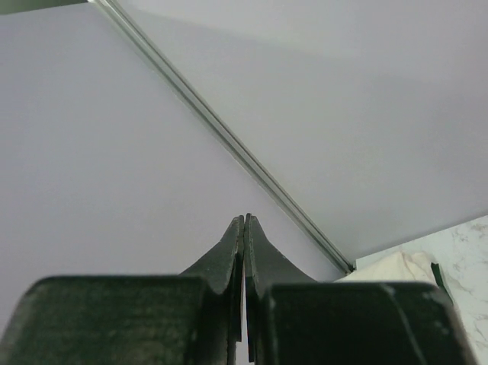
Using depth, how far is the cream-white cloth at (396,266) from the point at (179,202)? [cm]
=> 50.6 cm
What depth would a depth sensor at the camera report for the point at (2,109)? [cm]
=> 46.7 cm
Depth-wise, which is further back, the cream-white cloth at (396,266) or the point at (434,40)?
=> the cream-white cloth at (396,266)
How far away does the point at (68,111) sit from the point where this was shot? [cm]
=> 52.7 cm
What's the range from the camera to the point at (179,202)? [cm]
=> 59.5 cm
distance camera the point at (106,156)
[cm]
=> 54.0 cm
